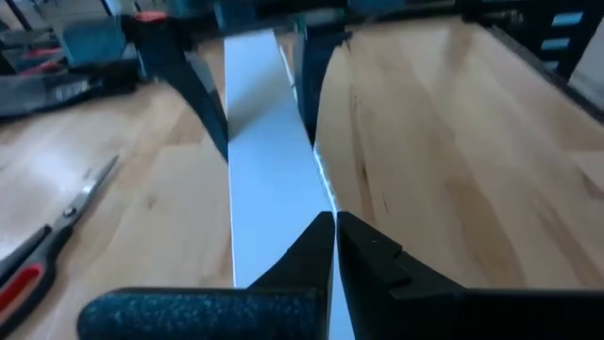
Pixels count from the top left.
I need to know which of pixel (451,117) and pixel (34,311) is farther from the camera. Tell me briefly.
Pixel (451,117) is the farther one.

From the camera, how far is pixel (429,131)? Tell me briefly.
Around 0.314 m.

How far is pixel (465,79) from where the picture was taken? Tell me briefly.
Depth: 0.383 m.

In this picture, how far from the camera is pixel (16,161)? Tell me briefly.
Approximately 0.358 m.

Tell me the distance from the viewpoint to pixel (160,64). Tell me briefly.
0.163 m, roughly.

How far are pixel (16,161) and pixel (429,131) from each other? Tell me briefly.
0.473 m

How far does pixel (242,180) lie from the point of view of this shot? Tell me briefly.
It's 0.169 m away.

